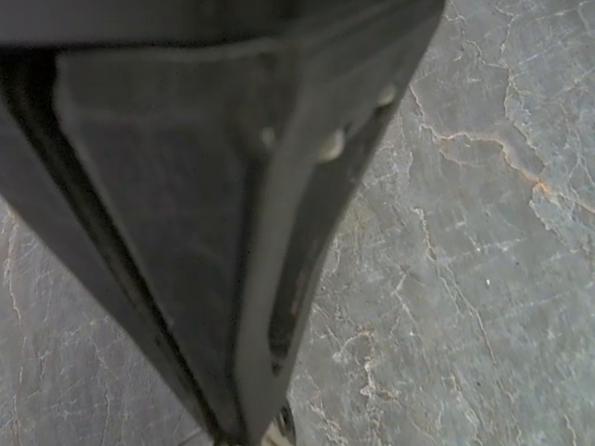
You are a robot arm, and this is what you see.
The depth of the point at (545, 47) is 35 centimeters.
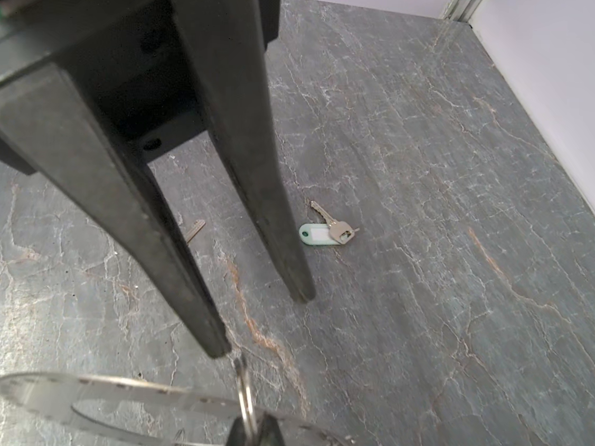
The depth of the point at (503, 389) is 33 centimeters.
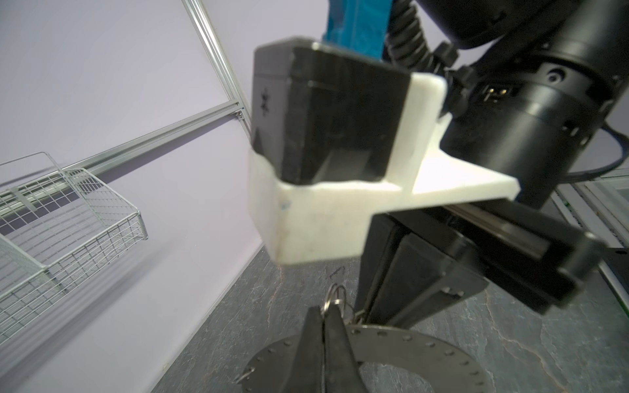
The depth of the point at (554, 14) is 8 centimeters.
